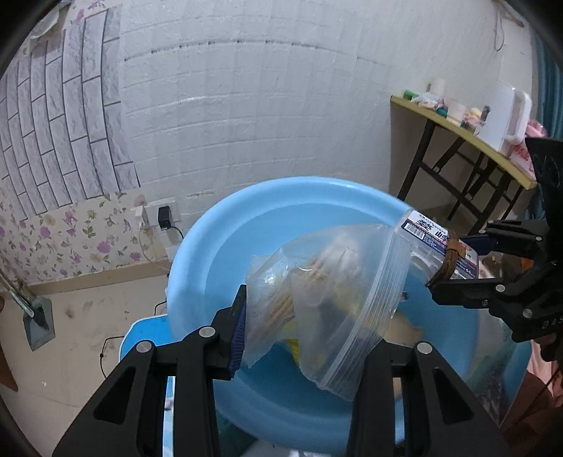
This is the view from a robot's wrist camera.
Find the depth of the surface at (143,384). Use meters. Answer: That's 0.045 m.
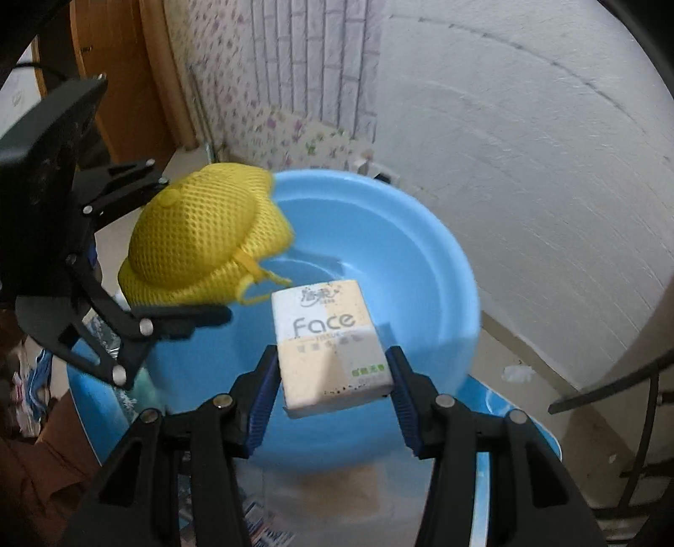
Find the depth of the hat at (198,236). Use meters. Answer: That's 0.101 m.
